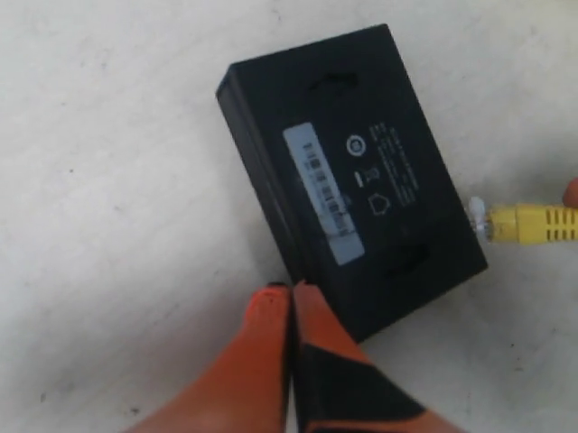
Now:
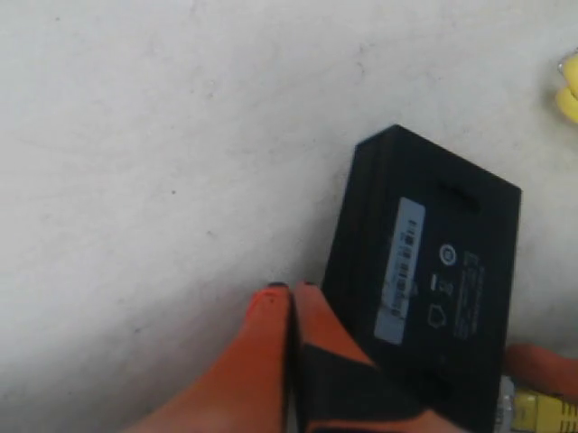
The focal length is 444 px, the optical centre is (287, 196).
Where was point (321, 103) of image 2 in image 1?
[232, 60]
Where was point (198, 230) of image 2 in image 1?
[103, 206]
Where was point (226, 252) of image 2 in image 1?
[136, 225]
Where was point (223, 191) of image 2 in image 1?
[128, 164]
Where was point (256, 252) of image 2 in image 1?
[170, 222]
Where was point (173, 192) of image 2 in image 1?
[72, 170]
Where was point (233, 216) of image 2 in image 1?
[141, 188]
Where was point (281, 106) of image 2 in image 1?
[186, 69]
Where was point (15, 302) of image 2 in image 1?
out of view
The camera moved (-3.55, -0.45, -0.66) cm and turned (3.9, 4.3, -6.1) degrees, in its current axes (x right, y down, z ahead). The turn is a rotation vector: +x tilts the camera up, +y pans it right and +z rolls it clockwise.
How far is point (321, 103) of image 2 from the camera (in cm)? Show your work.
Same point in image 1: (232, 60)
Lens distortion: small
Corrected for the turn = (232, 60) rotated by (-3.9, -4.3, 6.1) degrees = (212, 84)
Parallax in x = 212 − 321 = -109 px
Pixels from centre = 212 − 287 = -75 px
Depth = (focal length × move right − pixels from centre × move ahead) / parallax = (444 × (-3.55) − (-75) × (-0.66)) / (-109) = (-1576.2 − 49.5) / (-109) = -1625.7 / (-109) = 14.9 cm
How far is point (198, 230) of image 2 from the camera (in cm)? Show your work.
Same point in image 1: (103, 206)
Lens distortion: small
Corrected for the turn = (103, 206) rotated by (-3.9, -4.3, 6.1) degrees = (61, 215)
Parallax in x = 61 − 198 = -137 px
Pixels from centre = 61 − 287 = -226 px
Depth = (focal length × move right − pixels from centre × move ahead) / parallax = (444 × (-3.55) − (-226) × (-0.66)) / (-137) = (-1576.2 − 149.16) / (-137) = -1725.36 / (-137) = 12.6 cm
